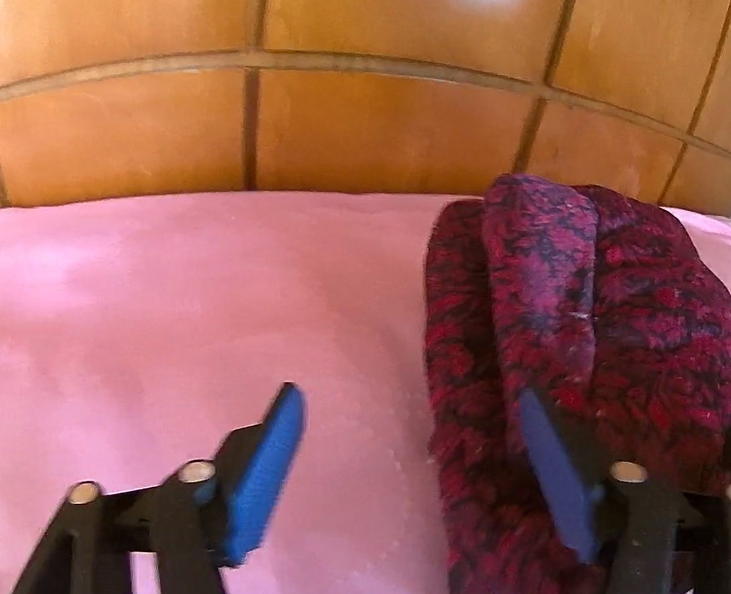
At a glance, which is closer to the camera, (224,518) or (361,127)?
(224,518)

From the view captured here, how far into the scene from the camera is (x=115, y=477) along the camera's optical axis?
0.186 m

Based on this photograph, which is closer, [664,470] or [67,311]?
[664,470]

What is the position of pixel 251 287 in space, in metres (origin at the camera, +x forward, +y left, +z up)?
(0.324, 0.091, 0.007)

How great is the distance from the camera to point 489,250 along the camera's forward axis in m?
0.208

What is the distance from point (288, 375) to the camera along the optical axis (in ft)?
0.841

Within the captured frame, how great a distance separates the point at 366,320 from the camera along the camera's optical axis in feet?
0.996

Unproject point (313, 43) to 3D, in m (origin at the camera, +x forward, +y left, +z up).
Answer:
(0.402, 0.065, 0.281)

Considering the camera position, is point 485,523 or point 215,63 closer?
point 485,523

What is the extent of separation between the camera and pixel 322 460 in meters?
0.214

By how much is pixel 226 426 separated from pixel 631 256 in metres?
0.251

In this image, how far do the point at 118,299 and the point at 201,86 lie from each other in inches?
10.47

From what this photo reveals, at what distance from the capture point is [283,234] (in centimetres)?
39.8

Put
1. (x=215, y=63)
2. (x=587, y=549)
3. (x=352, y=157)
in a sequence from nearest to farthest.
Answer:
(x=587, y=549) → (x=215, y=63) → (x=352, y=157)

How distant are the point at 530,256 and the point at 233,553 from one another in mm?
177

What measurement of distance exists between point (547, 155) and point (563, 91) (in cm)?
10.8

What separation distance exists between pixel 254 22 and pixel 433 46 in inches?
8.33

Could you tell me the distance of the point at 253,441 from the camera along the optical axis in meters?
0.091

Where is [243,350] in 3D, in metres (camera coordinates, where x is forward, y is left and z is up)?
(0.268, 0.081, -0.036)

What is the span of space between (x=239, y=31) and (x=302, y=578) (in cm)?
48.2

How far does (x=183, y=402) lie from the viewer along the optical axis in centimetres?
23.1

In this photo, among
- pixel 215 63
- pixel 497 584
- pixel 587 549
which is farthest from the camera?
pixel 215 63

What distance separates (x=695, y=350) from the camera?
15.1 cm
